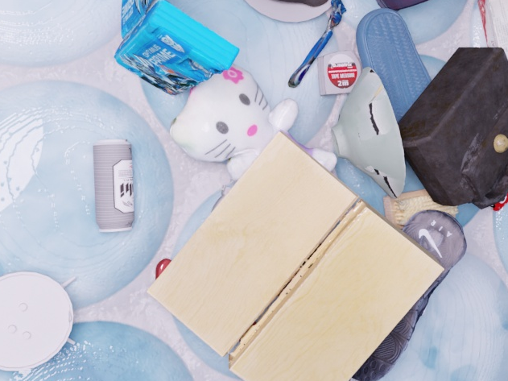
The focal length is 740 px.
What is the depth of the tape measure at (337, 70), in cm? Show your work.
Edge pixels: (339, 51), (339, 94)
Physical span parallel to the image plane ~ 6.1 cm
Span in pixels = 94 - 51 = 43 px
Depth = focal length * physical span / span in pixels = 740 * 6.1 / 43 = 105.0 cm
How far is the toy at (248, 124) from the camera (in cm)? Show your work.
Edge pixels: (192, 89), (334, 171)
Physical span parallel to the image plane ~ 20.6 cm
Span in pixels = sqrt((334 - 192)**2 + (171 - 89)**2) = 164 px
Depth = focal length * physical span / span in pixels = 740 * 20.6 / 164 = 93.0 cm
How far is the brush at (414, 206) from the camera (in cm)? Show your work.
Edge pixels: (387, 220), (457, 207)
Physical span parallel to the image plane ~ 10.1 cm
Span in pixels = sqrt((457 - 387)**2 + (220 - 207)**2) = 71 px
Depth = focal length * physical span / span in pixels = 740 * 10.1 / 71 = 105.3 cm
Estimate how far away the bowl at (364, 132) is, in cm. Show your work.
Edge pixels: (362, 69), (393, 197)
Physical span parallel to the image plane ~ 17.1 cm
Span in pixels = sqrt((393 - 362)**2 + (197 - 69)**2) = 132 px
Depth = focal length * physical span / span in pixels = 740 * 17.1 / 132 = 95.9 cm
